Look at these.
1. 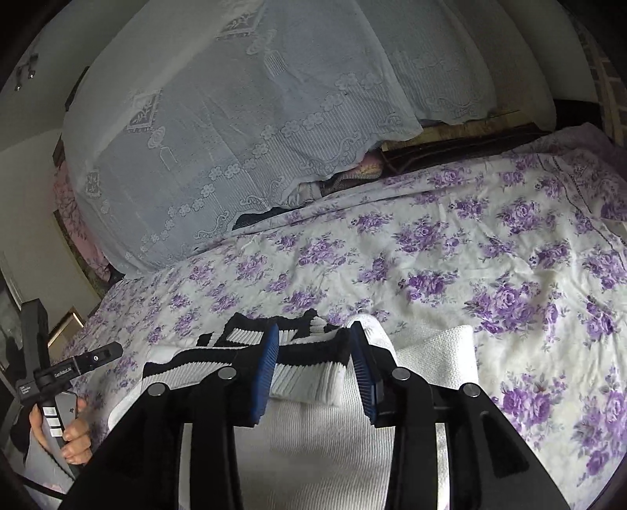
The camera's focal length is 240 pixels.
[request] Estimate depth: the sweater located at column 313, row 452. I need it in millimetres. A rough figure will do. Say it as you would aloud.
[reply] One hundred twenty-three millimetres
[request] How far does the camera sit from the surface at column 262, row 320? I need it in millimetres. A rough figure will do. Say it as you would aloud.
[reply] Three hundred three millimetres
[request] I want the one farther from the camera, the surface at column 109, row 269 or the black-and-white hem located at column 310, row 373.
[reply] The surface at column 109, row 269
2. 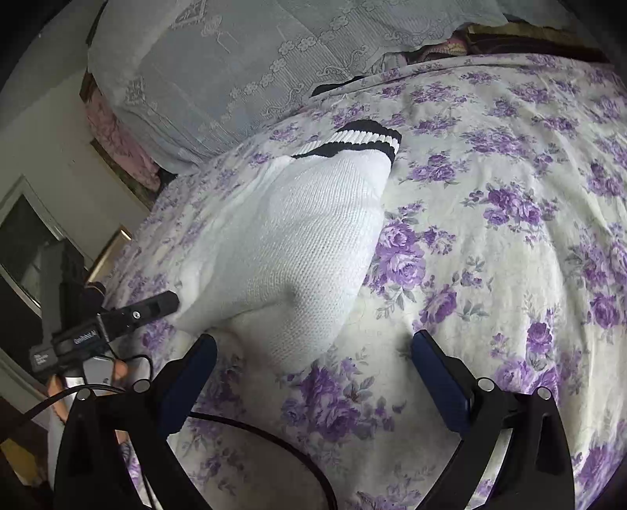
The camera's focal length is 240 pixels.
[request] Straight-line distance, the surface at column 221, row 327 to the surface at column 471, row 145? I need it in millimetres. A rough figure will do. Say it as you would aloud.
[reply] Two hundred sixty-three millimetres
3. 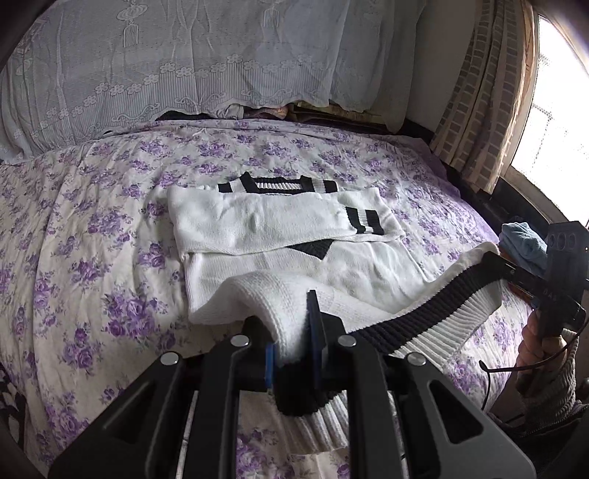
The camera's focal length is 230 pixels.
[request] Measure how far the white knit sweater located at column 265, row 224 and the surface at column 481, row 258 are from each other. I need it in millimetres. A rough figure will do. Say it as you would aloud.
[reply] Two hundred seventy-eight millimetres
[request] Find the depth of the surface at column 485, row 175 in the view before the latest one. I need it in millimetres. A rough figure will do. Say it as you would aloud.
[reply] One hundred forty millimetres
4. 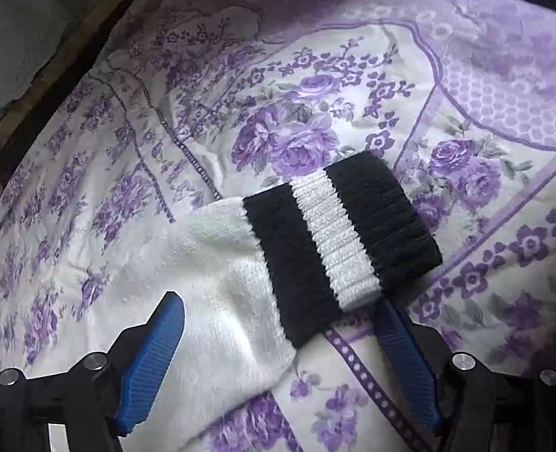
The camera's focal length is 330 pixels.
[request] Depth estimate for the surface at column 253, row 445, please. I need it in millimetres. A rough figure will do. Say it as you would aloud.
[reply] One hundred three millimetres
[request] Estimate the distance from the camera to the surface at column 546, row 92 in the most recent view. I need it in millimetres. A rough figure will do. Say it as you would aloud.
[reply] Ninety-eight millimetres
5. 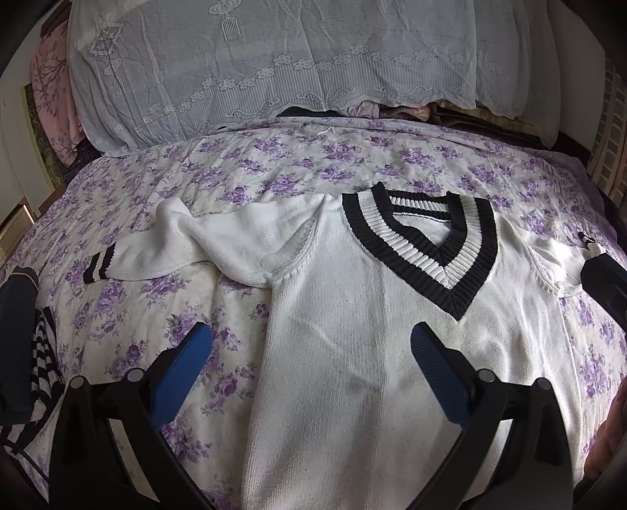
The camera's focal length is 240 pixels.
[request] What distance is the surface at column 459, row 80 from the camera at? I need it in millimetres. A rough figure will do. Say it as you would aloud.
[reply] Four hundred thirty-four millimetres
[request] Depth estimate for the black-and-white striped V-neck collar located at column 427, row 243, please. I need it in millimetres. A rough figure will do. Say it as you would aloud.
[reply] Two hundred fifty-five millimetres
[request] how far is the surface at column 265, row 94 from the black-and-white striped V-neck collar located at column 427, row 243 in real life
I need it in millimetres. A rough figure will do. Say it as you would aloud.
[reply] Six hundred thirty-eight millimetres
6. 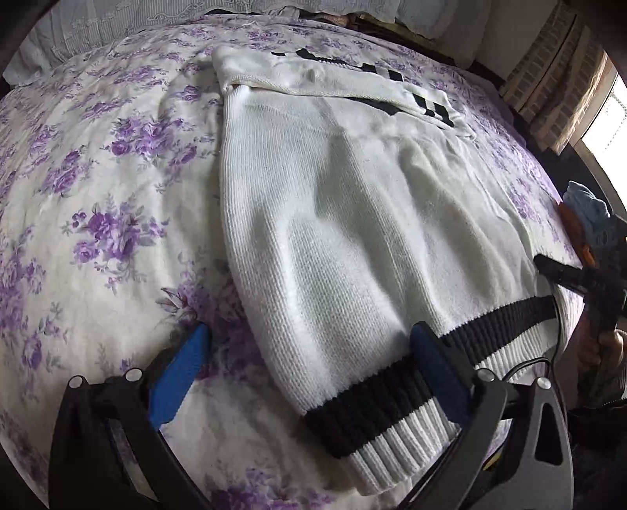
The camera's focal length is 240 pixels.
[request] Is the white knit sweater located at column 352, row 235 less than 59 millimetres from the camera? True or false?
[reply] False
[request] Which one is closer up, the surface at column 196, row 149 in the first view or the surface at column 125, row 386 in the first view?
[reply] The surface at column 125, row 386 in the first view
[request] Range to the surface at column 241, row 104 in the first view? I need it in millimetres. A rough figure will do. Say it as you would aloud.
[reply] Five hundred fourteen millimetres
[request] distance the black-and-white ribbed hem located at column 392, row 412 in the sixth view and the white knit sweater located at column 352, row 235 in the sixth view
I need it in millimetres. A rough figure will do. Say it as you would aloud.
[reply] Ninety-three millimetres
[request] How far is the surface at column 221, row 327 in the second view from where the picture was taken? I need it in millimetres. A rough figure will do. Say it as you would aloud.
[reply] One hundred fifty-one millimetres
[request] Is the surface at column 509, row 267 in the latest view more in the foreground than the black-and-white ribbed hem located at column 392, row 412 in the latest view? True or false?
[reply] False
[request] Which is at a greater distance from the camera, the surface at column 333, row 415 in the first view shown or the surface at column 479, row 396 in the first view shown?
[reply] The surface at column 333, row 415 in the first view shown
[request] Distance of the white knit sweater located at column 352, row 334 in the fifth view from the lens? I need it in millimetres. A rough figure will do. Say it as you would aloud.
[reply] One hundred ninety-three millimetres
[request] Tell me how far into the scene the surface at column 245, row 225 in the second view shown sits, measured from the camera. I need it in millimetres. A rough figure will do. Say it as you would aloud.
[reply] One hundred eighty-one millimetres
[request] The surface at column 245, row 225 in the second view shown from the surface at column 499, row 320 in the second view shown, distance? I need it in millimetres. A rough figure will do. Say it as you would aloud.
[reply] One hundred seventy-six millimetres
